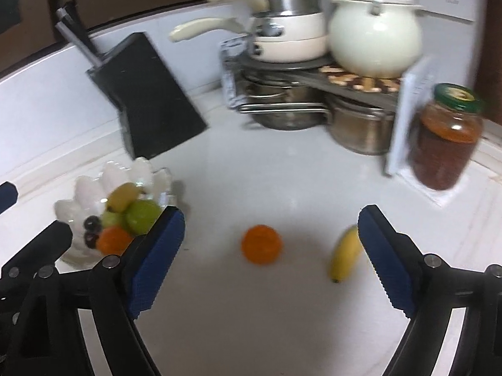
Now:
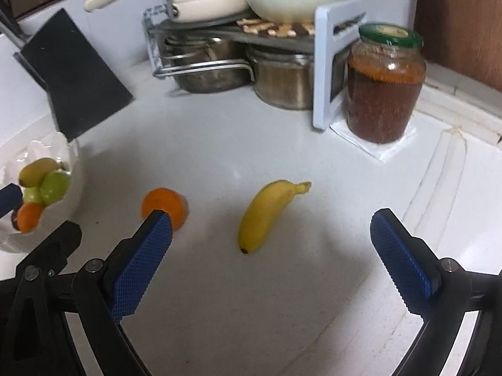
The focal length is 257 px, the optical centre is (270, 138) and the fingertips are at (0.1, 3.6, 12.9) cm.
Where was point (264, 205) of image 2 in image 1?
[352, 242]
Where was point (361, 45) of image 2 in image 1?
[433, 106]
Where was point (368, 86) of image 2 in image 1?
[436, 142]
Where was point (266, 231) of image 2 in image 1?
[354, 264]
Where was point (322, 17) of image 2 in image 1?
[408, 83]
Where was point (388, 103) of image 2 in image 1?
[450, 158]
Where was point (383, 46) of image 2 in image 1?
[452, 110]
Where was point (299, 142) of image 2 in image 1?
[372, 186]
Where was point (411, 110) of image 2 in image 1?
[467, 163]
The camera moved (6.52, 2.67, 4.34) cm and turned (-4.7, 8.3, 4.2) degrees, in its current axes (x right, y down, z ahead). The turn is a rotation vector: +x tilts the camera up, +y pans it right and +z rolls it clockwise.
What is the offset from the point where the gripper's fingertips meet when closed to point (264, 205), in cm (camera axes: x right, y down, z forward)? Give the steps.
In image 1: (352, 242)
Lens distortion: too large to triangulate
Depth by eye ≈ 23.1 cm
Right of the camera ≈ -0.6 cm
Down from the camera ≈ 6.2 cm
From the fingertips = (right, down, depth) − fingertips = (-0.6, 6.2, 23.1) − (0.1, 3.6, 12.9) = (-0.7, 2.6, 10.2) cm
Is that point where the fingertips would close? no
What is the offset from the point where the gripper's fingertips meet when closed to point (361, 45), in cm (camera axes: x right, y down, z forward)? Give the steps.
In image 1: (433, 106)
Lens distortion: significant, but it mostly cancels in the depth
Corrected for the turn = (433, 106) rotated by (4.7, -8.3, -4.2) degrees = (384, 78)
Parallax in y = 78 − 45 = 33 px
Pixels from centre = 78 − 138 = -60 px
Depth = (focal length × move down − pixels from centre × move ahead) / parallax = (257 × 2.67 − (-60) × 4.34) / 33 = (686.19 − (-260.4)) / 33 = 946.59 / 33 = 28.7 cm
Right of the camera ≈ 11.1 cm
Down from the camera ≈ -11.4 cm
From the fingertips = (right, down, depth) − fingertips = (11.1, -11.4, 28.7) − (0.1, 3.6, 12.9) = (11.0, -15.0, 15.8) cm
Is that point where the fingertips would close? no
